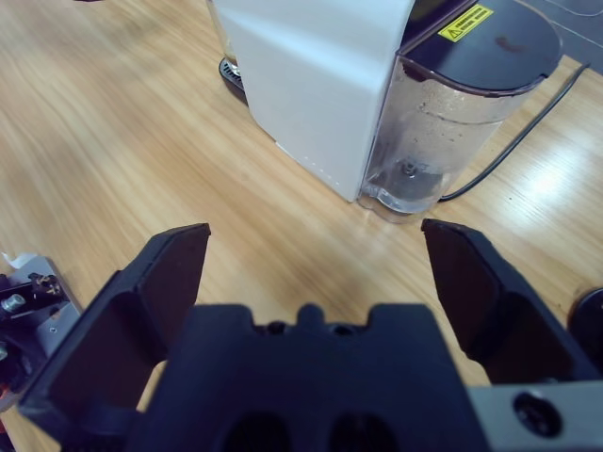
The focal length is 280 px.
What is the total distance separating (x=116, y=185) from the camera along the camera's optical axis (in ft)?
1.071

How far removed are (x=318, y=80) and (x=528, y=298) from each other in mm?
199

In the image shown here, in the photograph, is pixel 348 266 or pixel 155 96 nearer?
pixel 348 266

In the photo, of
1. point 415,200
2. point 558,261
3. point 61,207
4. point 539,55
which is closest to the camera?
point 539,55

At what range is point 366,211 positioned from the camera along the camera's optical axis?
1.012ft

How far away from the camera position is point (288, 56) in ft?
0.705

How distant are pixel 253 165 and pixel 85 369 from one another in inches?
11.78

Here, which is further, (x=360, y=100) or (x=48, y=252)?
(x=48, y=252)

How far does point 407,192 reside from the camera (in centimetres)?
25.0

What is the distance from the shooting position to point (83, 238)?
11.86 inches

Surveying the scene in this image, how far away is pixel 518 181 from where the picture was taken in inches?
12.58

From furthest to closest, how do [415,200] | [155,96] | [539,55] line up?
[155,96]
[415,200]
[539,55]

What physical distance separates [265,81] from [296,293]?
0.206 metres

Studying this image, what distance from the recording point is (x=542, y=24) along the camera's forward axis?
0.165 metres

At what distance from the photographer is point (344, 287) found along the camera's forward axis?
0.276m

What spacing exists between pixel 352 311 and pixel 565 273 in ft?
0.722

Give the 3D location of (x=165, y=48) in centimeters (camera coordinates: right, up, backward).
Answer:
(-22.0, 29.3, -42.2)

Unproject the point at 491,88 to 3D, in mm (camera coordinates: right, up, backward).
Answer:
(95, 79, -145)

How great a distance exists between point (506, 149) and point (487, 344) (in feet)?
1.127

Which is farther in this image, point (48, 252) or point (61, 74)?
point (61, 74)

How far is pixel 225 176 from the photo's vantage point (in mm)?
329

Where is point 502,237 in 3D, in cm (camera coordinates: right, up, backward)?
(20.3, 0.2, -29.3)

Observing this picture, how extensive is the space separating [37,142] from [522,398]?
523 millimetres
